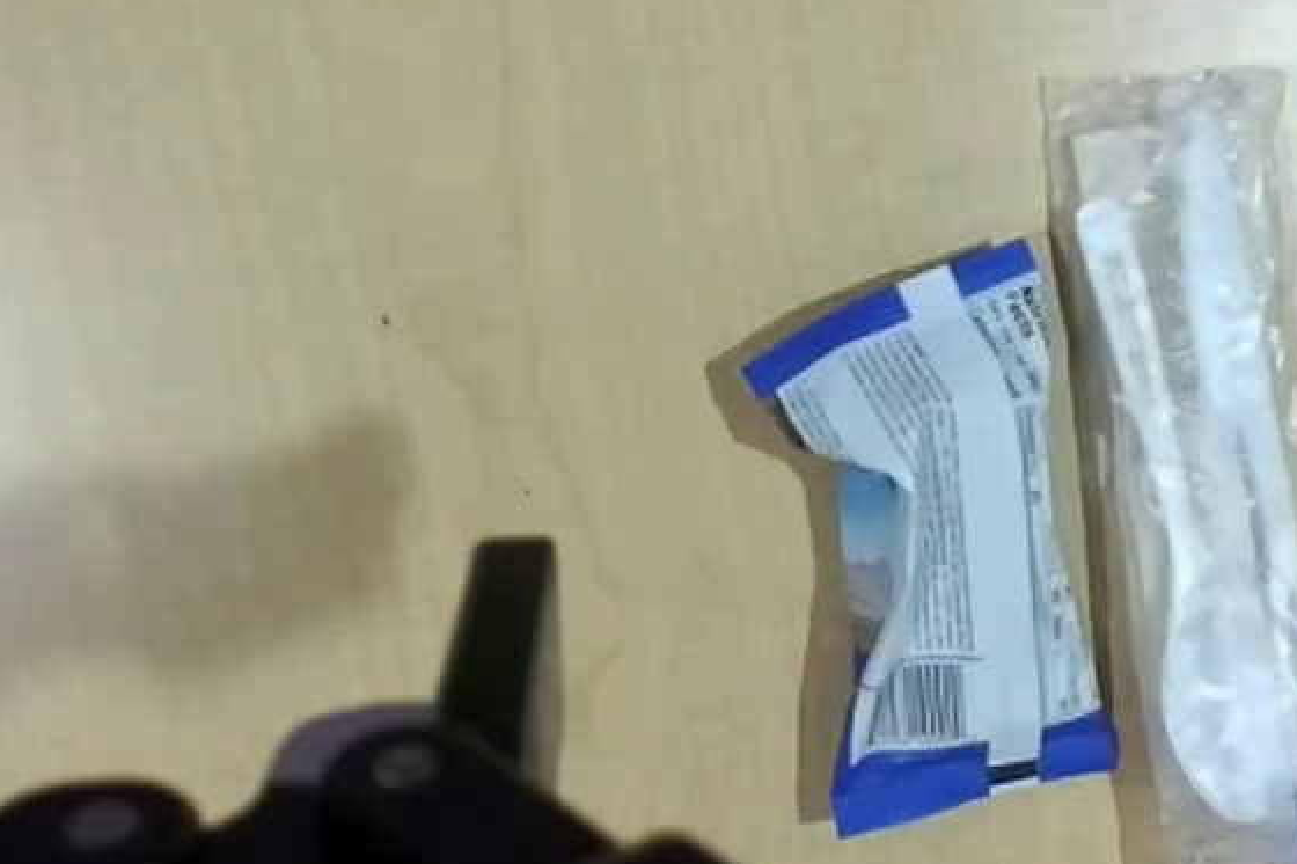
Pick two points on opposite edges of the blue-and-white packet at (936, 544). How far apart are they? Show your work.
Real size ≈ 12.7 cm
Endpoints: (884, 288), (987, 794)
Size in pixels = sqrt((987 - 884)^2 + (794 - 288)^2) = 516 px
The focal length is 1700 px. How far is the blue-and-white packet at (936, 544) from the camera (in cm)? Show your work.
Distance = focal length * real size / size in pixels = 1700 * 12.7 / 516 = 41.8 cm
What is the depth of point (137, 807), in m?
0.108
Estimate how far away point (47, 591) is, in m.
0.413
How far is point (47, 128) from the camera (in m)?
0.394
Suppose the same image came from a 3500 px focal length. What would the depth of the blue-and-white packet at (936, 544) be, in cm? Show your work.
Distance = focal length * real size / size in pixels = 3500 * 12.7 / 516 = 86.1 cm
